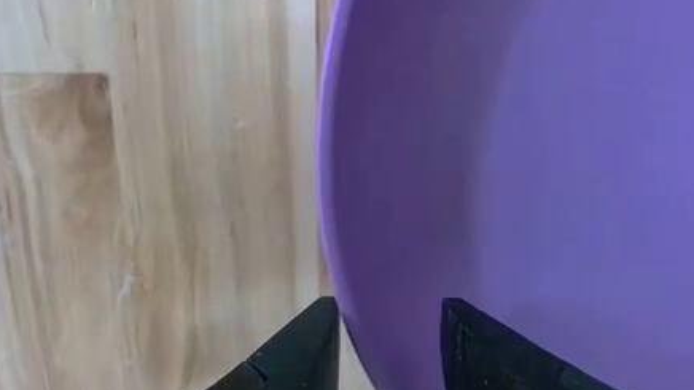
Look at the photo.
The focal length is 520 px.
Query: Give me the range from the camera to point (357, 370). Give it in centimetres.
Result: 13.4 cm.
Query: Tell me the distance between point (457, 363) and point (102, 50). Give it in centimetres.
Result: 9.7 cm.
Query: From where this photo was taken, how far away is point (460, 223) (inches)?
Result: 5.2 in.
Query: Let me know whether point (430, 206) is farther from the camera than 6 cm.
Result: Yes.
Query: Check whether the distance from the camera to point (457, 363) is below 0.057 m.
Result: No.
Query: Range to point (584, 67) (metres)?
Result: 0.130 m.
